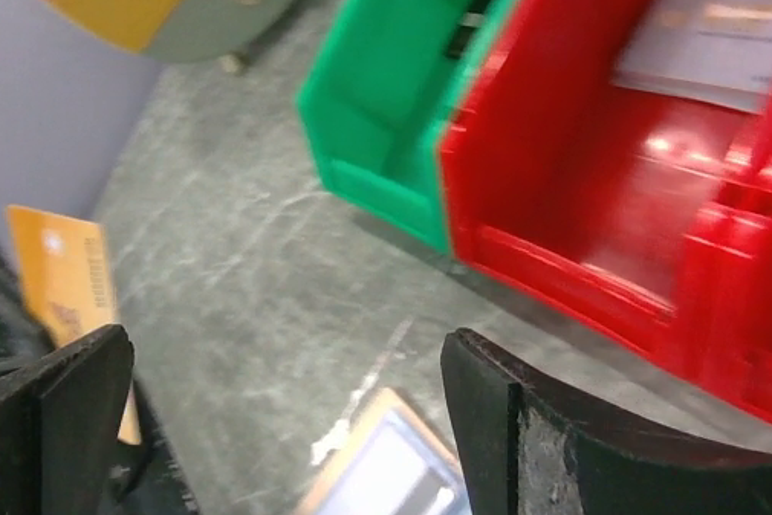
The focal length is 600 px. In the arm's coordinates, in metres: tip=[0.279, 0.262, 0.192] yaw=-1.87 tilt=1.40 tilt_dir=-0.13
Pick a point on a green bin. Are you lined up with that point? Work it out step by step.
Green bin: at (384, 87)
Going straight down, the gripper lands at: (597, 424)
Error right in the picture ≈ -0.072 m
Error up in the picture ≈ 0.211 m
Picture right, in the arm's axes = (cos(yaw), sin(yaw)) = (cos(-1.87), sin(-1.87)) = (-0.295, -0.956)
Picture up, in the arm's axes = (-sin(yaw), cos(yaw)) = (0.956, -0.295)
Move = error right * picture right + error up * picture up = -0.072 * (-0.295, -0.956) + 0.211 * (0.956, -0.295) = (0.223, 0.007) m
Target = tip + move = (0.279, 0.262) + (0.223, 0.007) = (0.502, 0.269) m
Distance to move = sqrt(0.223^2 + 0.007^2) = 0.223 m
Lined up (within 0.02 m)? 0.223 >= 0.02, so no
